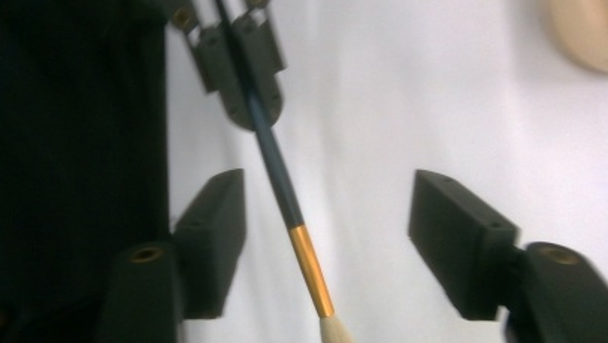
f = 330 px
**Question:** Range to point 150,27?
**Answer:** 19.3cm

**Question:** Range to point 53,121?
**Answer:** 19.6cm

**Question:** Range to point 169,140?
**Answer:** 18.9cm

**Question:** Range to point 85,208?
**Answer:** 20.2cm

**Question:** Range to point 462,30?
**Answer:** 21.7cm

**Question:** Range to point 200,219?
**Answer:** 7.2cm

